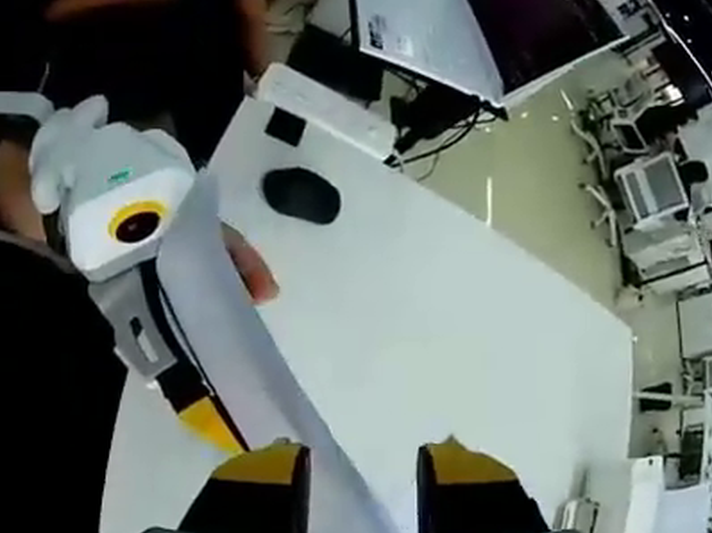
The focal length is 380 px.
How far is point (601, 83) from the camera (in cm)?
416.5
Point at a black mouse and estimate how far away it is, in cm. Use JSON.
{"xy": [296, 192], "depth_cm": 44.7}
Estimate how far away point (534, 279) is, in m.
0.693
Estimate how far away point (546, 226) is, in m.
2.310
